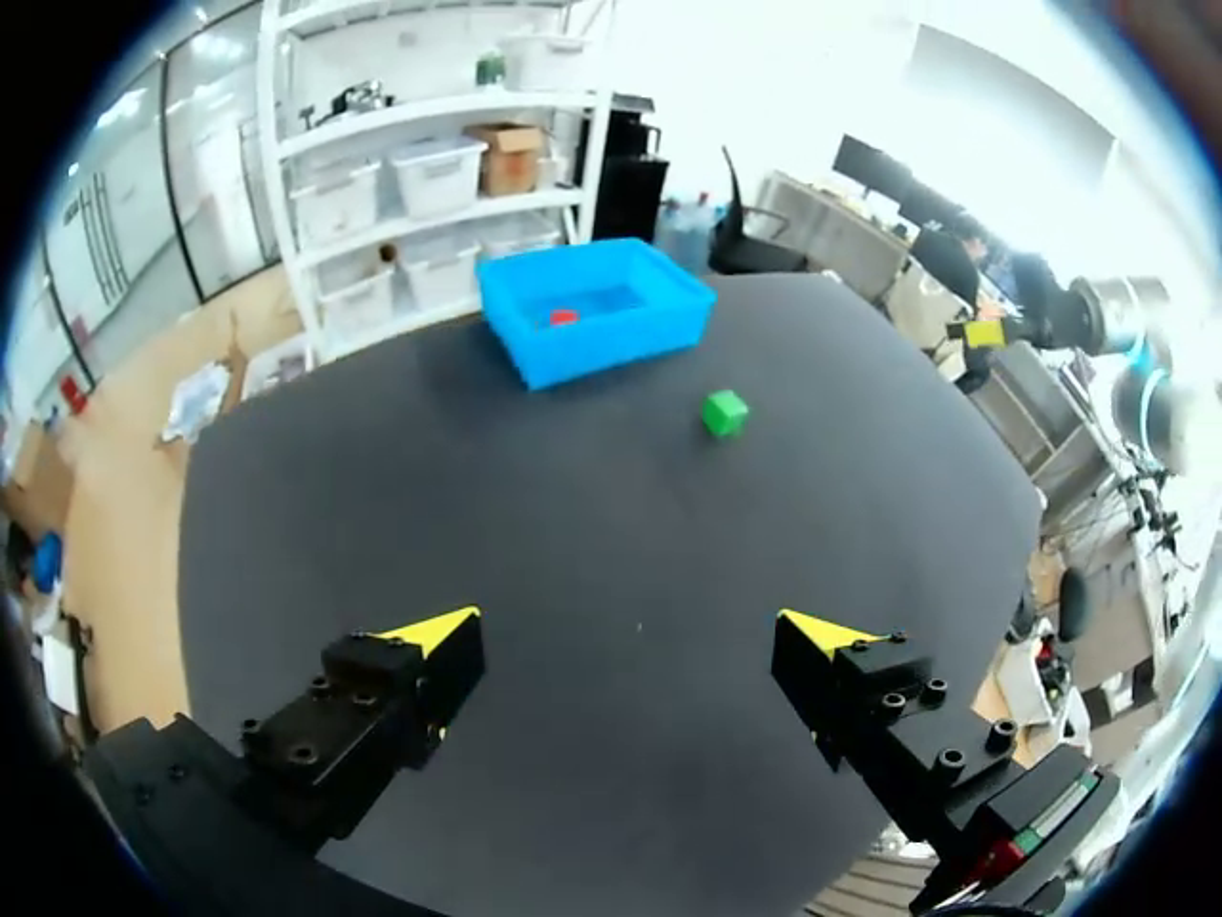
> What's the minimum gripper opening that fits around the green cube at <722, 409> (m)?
About 0.048 m.
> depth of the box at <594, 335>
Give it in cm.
About 36.9 cm.
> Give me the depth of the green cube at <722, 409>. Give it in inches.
14.7 in.
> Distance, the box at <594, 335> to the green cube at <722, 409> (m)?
Approximately 0.141 m.
